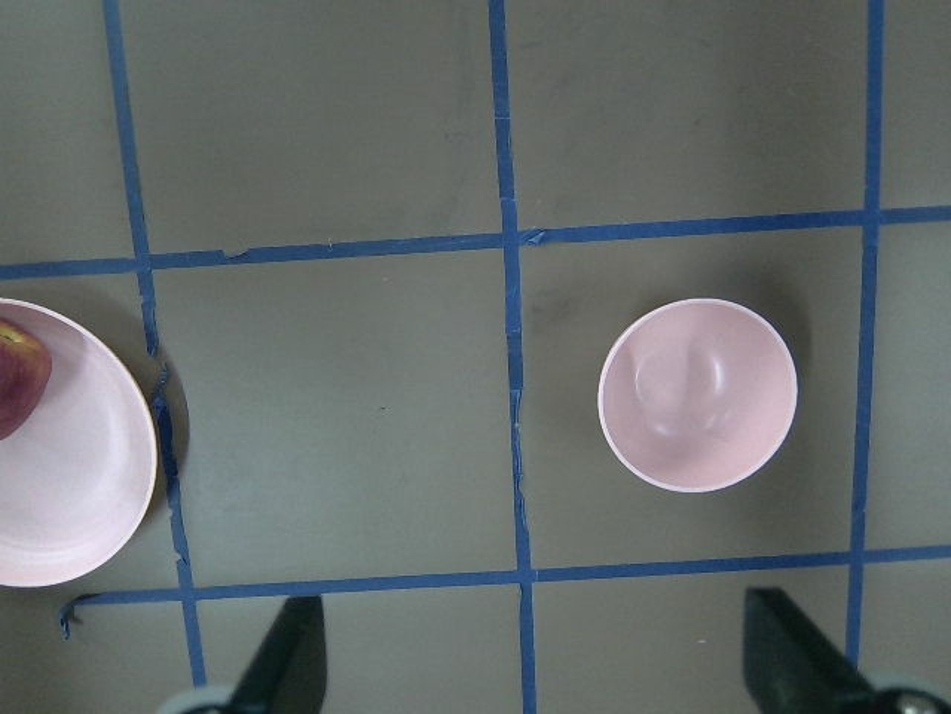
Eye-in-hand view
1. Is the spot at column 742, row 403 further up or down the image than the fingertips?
up
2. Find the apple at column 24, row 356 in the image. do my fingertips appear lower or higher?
lower
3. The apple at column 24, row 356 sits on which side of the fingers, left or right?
left
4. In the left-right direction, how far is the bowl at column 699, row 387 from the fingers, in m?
right by 0.13 m
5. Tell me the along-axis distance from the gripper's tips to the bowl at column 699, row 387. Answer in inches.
12 in
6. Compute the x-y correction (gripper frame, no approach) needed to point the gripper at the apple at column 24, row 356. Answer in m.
left by 0.29 m / up by 0.03 m
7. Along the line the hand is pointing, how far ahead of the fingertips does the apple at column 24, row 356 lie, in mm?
257 mm
